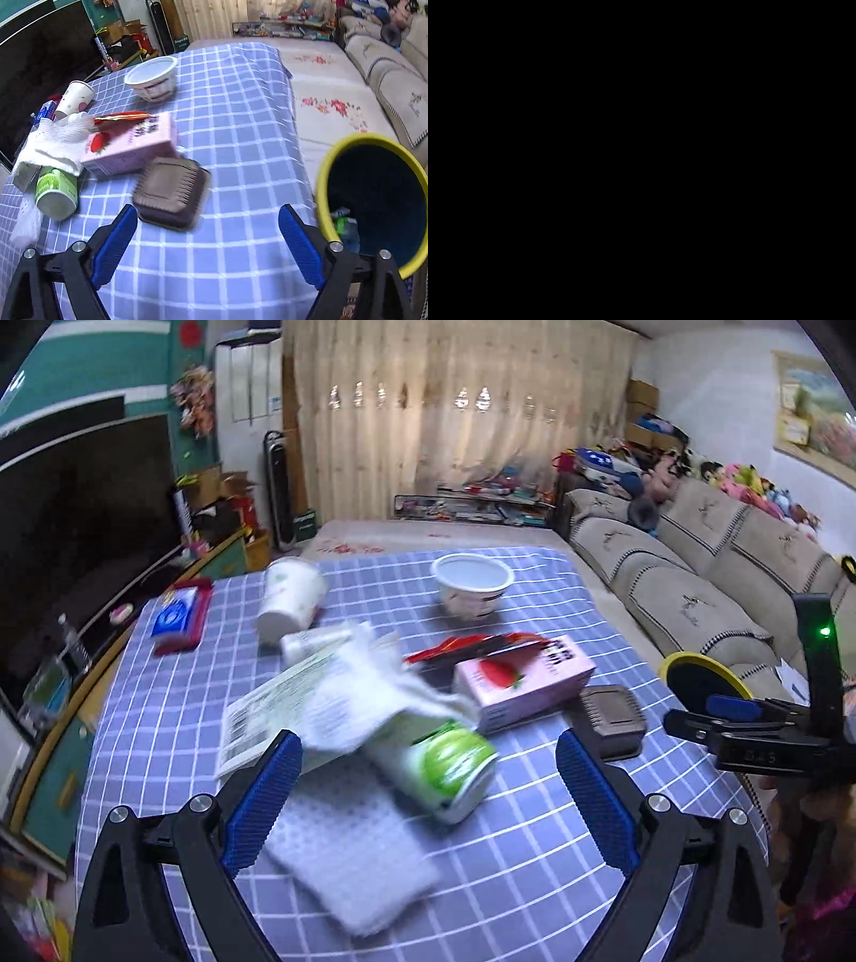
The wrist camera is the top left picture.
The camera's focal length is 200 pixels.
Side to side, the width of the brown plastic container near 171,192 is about 64 mm.
